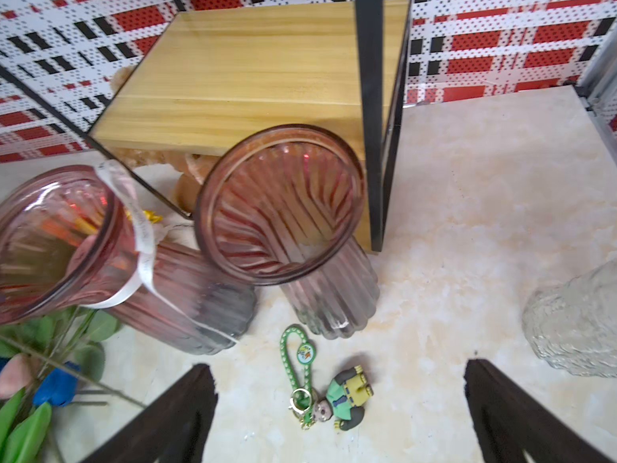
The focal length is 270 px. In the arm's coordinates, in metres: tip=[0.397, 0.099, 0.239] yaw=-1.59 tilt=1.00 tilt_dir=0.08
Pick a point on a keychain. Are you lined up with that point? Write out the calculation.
Keychain: at (344, 399)
Spot straight below the gripper: (370, 393)
Error right in the image ≈ -0.027 m
Error up in the image ≈ -0.006 m
Image right, in the arm's axes = (cos(yaw), sin(yaw)) = (cos(-1.59), sin(-1.59)) = (-0.019, -1.000)
Image up, in the arm's axes = (-sin(yaw), cos(yaw)) = (1.000, -0.019)
Move = error right × image right + error up × image up = -0.027 × (-0.019, -1.000) + (-0.006) × (1.000, -0.019) = (-0.005, 0.027) m
Target = tip + move = (0.397, 0.099) + (-0.005, 0.027) = (0.392, 0.126) m
Distance to move = √((-0.005)² + 0.027²) = 0.027 m
Lined up (within 0.02 m)? 0.027 ≥ 0.02, so no
